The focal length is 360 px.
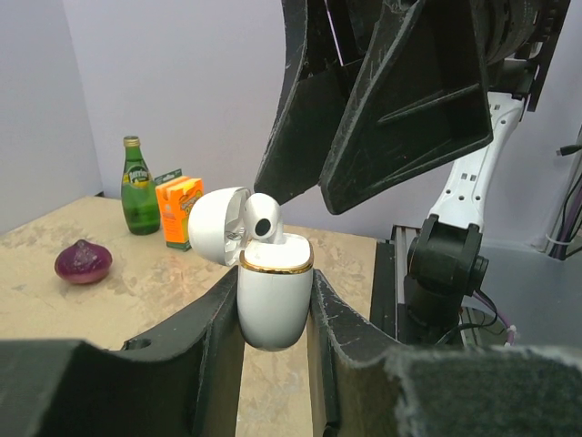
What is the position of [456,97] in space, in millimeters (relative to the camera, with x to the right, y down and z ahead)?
(64, -49, 140)

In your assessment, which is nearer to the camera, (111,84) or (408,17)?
(408,17)

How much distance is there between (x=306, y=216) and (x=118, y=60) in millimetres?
530

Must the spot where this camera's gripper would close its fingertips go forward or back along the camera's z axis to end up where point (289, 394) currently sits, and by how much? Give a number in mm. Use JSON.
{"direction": "forward", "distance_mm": 239}

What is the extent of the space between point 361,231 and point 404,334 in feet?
1.100

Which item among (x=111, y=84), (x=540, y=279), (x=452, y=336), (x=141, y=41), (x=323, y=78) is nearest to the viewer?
(x=323, y=78)

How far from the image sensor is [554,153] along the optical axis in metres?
0.622

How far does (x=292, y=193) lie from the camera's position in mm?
168

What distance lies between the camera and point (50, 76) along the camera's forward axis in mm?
731

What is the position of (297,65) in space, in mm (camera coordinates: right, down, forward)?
(0, -75, 169)

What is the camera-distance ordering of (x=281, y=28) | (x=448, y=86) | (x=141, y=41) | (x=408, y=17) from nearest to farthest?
(x=408, y=17) → (x=448, y=86) → (x=281, y=28) → (x=141, y=41)

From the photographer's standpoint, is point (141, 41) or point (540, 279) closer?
point (540, 279)

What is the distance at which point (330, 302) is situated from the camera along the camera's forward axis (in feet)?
0.342

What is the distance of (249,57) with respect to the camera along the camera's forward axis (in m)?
0.686

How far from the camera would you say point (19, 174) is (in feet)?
2.283

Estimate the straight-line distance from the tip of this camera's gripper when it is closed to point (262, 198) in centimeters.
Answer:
3.8

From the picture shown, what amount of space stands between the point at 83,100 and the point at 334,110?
853 mm

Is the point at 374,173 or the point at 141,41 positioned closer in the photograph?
the point at 374,173

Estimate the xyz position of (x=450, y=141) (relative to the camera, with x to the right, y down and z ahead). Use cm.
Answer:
(6.4, -3.3, 14.6)

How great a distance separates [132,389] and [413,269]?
0.426m

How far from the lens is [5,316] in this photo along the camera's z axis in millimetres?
477

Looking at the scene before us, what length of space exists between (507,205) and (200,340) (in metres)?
0.742

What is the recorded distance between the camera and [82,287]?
0.541 meters

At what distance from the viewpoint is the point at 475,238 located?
16.09 inches

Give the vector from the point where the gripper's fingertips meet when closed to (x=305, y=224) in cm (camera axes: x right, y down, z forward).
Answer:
(2.7, -1.8, 64.9)

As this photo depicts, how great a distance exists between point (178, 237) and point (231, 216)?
0.548m

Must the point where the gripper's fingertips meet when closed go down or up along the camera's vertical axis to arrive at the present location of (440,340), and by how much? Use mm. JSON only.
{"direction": "down", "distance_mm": 127}
